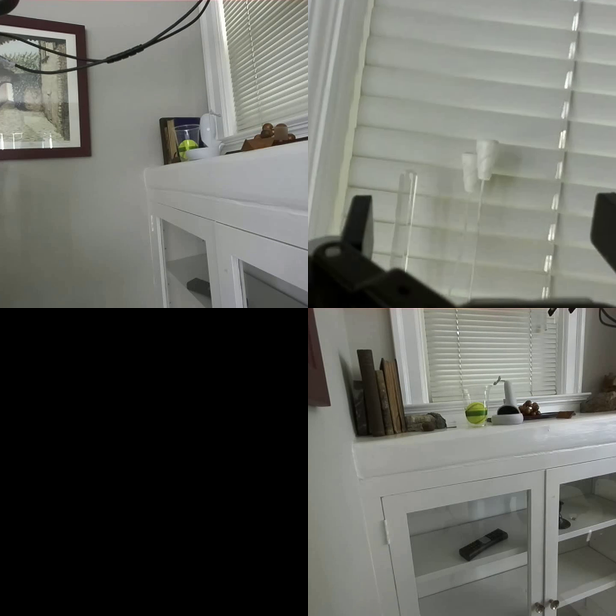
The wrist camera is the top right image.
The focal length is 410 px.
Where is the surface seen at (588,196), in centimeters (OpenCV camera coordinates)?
(7.6, 2.6, 26.5)

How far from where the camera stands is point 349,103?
0.245m

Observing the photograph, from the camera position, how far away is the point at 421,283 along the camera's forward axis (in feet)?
0.305

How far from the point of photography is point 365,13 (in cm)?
25.0

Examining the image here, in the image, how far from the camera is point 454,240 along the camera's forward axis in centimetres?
25.3

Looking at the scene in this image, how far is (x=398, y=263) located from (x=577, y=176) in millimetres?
122

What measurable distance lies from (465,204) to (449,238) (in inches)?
0.91

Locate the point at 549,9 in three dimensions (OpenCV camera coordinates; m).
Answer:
(0.054, -0.091, 0.269)

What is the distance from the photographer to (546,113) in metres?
0.264

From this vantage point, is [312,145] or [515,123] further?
[515,123]

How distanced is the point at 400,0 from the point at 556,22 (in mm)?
99

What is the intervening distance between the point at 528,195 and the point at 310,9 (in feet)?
0.552

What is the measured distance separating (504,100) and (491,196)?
6.0cm

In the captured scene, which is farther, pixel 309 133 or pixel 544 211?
pixel 544 211

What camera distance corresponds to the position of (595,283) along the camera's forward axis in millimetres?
260

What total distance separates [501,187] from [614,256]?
0.110 m

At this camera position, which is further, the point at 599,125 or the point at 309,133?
the point at 599,125

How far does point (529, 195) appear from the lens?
0.853 feet

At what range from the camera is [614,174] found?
26.7 cm

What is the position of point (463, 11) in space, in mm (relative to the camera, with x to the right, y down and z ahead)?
(1, -91, 263)

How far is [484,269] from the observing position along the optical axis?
0.254 metres
